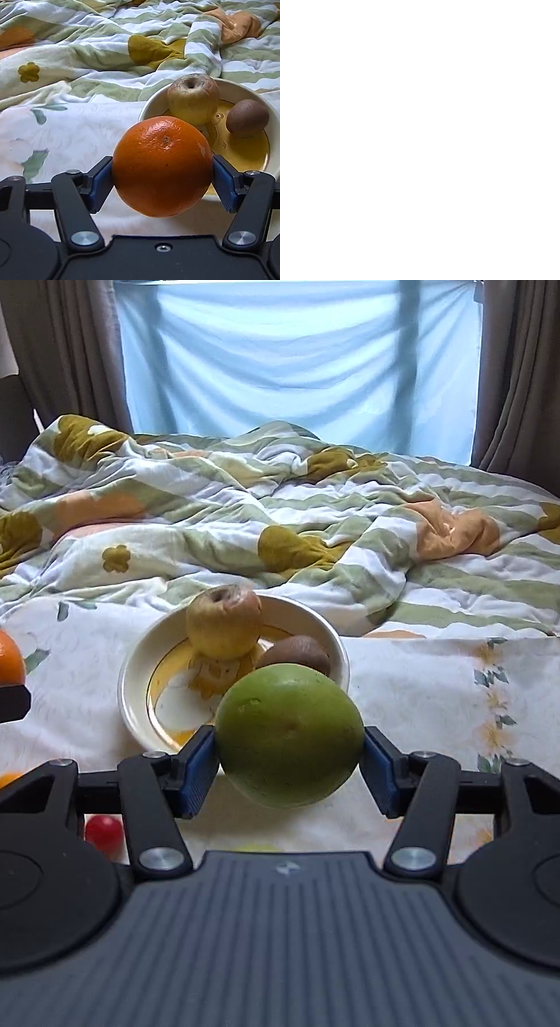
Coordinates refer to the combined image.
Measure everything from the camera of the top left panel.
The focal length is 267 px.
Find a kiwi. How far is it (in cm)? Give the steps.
Location: (248, 118)
Opposite edges: (244, 99), (249, 137)
Size in pixels = sqrt((249 - 244)^2 + (137 - 99)^2) = 38 px
Physical size: about 5.2 cm
Depth = focal length * physical size / size in pixels = 267 * 5.2 / 38 = 36.5 cm
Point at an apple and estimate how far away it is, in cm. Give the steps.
Location: (192, 98)
Opposite edges: (170, 85), (217, 111)
Size in pixels = sqrt((217 - 170)^2 + (111 - 85)^2) = 54 px
Physical size: about 6.9 cm
Depth = focal length * physical size / size in pixels = 267 * 6.9 / 54 = 34.1 cm
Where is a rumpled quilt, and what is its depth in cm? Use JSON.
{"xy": [92, 30], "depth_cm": 83.3}
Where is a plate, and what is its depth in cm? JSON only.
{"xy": [276, 155], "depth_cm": 32.2}
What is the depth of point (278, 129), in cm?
34.1
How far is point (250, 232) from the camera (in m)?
0.063
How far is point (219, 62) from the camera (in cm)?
77.5
